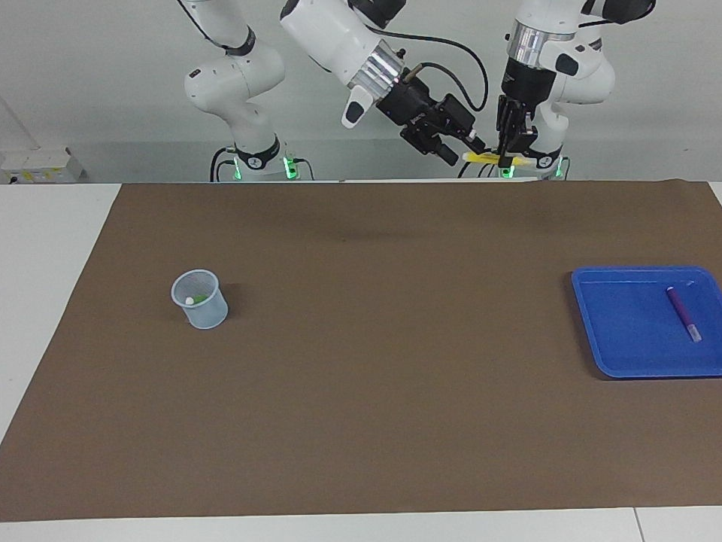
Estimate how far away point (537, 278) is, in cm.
107.4
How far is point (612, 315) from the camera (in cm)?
100.8
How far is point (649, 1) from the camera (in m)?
0.62
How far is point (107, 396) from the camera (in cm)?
89.5
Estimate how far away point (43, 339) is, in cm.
95.9
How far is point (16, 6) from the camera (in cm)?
141.9
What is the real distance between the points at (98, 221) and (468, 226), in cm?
91.9
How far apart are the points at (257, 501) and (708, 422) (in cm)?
84.6
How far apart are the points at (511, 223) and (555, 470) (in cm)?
58.6
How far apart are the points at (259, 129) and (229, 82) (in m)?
0.15
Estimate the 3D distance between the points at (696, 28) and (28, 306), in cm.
210.5
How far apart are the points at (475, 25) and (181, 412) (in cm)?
143.6
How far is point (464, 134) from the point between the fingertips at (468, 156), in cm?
6.7
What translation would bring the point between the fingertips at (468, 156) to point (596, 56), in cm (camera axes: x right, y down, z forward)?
15.4, -10.2, -13.7
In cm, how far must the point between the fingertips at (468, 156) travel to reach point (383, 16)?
24.9
